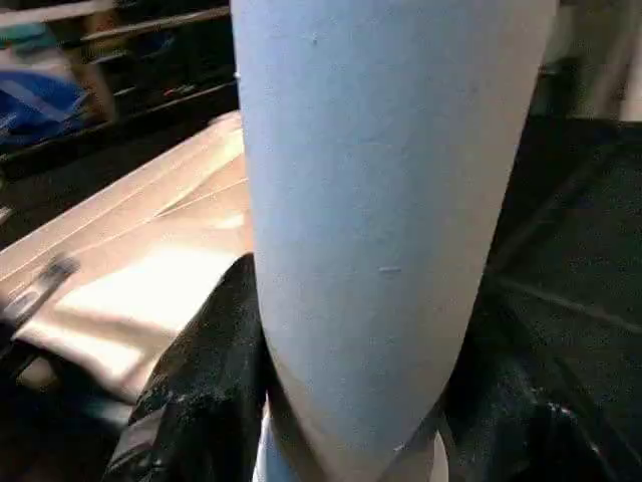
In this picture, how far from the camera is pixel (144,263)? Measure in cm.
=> 28.8 centimetres
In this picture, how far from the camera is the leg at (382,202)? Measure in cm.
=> 4.8 centimetres
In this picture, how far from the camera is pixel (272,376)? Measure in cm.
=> 7.2 centimetres
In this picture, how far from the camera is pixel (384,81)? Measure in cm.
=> 4.1 centimetres
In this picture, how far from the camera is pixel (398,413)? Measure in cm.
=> 6.9 centimetres
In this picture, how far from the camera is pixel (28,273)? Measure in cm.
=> 30.2 centimetres
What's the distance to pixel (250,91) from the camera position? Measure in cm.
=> 5.0 centimetres
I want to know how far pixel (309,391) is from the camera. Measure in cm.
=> 6.7 centimetres
